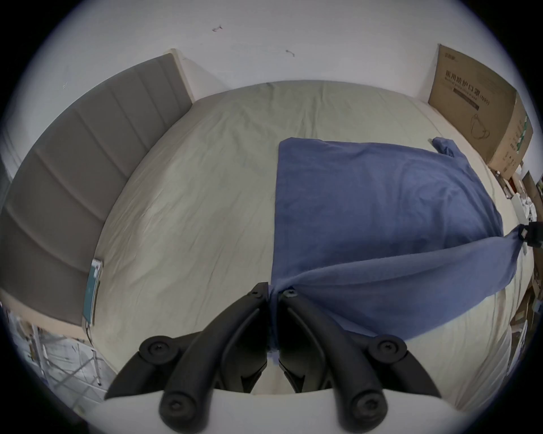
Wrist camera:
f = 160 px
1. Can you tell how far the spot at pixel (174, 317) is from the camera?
~7 inches
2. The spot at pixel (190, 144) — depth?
~15 inches
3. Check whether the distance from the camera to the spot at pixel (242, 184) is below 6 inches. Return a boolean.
False
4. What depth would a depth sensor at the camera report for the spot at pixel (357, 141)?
~12 inches
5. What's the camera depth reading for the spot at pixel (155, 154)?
~17 inches
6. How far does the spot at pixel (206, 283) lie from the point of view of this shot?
~8 inches
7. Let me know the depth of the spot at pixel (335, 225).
~8 inches
